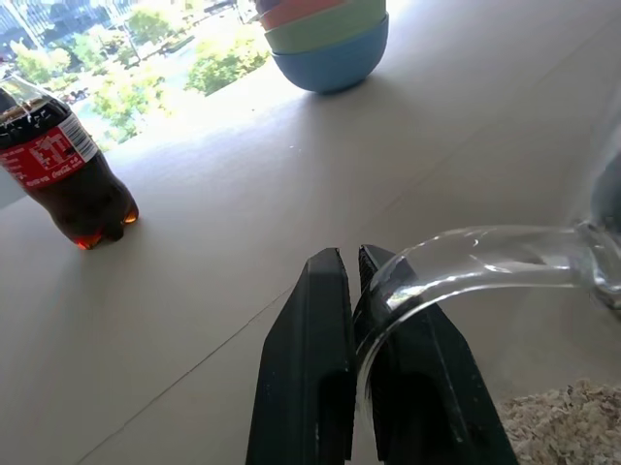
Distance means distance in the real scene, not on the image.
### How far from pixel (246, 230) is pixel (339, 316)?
20.4 cm

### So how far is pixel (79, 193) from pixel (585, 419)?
31.2 cm

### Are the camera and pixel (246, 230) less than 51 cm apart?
yes

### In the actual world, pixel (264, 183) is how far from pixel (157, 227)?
9.2 cm

